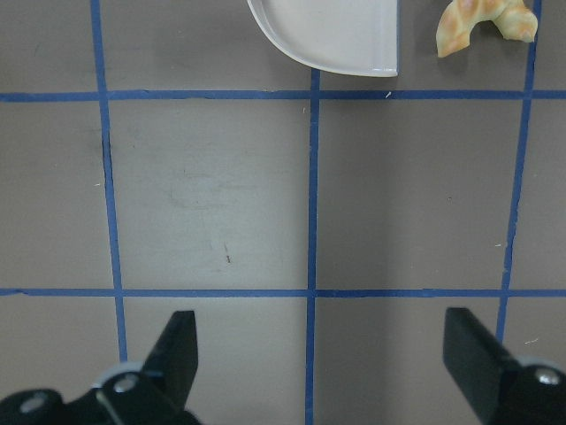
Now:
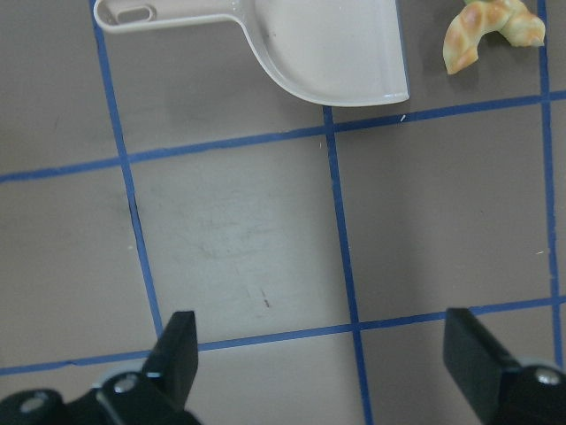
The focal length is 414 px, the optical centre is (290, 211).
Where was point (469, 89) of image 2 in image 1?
[456, 76]
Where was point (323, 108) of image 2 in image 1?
[311, 72]
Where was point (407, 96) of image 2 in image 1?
[395, 73]
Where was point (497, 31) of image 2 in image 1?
[491, 21]
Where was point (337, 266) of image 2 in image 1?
[303, 231]
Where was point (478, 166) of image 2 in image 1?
[452, 152]
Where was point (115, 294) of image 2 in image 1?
[77, 230]
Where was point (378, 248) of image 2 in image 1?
[345, 220]
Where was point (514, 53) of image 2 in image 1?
[504, 46]
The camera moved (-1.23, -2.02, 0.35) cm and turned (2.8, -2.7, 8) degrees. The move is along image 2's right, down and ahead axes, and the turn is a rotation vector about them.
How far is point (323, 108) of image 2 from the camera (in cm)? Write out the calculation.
Same point in image 1: (311, 72)
Lens distortion: small
Corrected for the turn = (311, 72) rotated by (-2.8, 2.7, -8) degrees = (312, 91)
Shift in y = 91 - 108 = -17 px
Pixels from centre = 91 - 211 = -120 px
Depth = (focal length × move down - pixels from centre × move ahead) / shift = (414 × (-2.02) - (-120) × 0.35) / (-17) = (-836.28 - (-42)) / (-17) = -794.28 / (-17) = 46.7 cm
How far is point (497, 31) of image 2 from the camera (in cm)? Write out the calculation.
Same point in image 1: (491, 21)
Lens distortion: small
Corrected for the turn = (491, 21) rotated by (-2.8, 2.7, -8) degrees = (483, 14)
Shift in y = 14 - 31 = -17 px
Pixels from centre = 14 - 211 = -197 px
Depth = (focal length × move down - pixels from centre × move ahead) / shift = (414 × (-2.02) - (-197) × 0.35) / (-17) = (-836.28 - (-68.95)) / (-17) = -767.33 / (-17) = 45.1 cm
